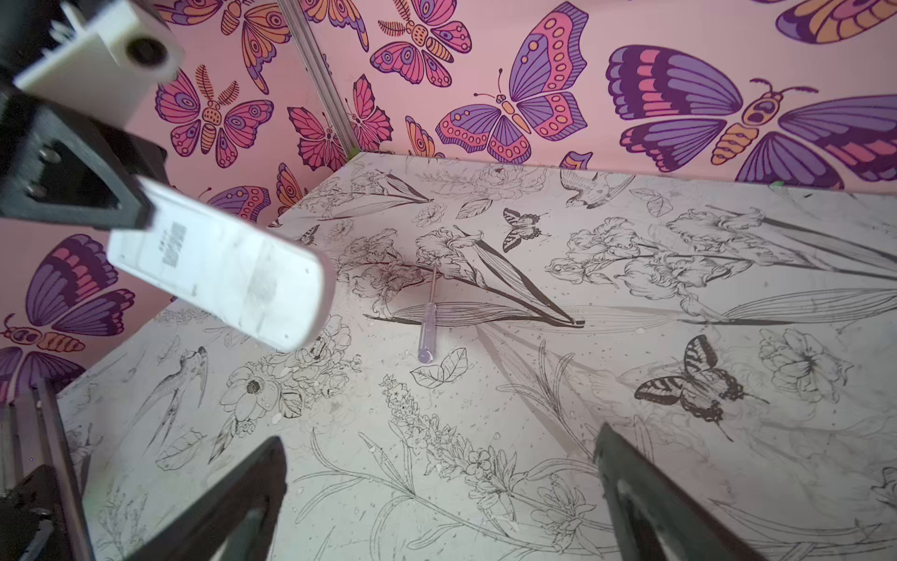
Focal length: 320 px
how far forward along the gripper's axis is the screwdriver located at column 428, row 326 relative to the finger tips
The screwdriver located at column 428, row 326 is 24.6 cm ahead.

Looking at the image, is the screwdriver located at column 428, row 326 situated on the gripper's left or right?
Looks like left.

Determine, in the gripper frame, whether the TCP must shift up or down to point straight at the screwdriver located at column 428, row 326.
You'd move down.

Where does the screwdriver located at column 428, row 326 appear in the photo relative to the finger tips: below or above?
In the photo, the screwdriver located at column 428, row 326 is above the finger tips.

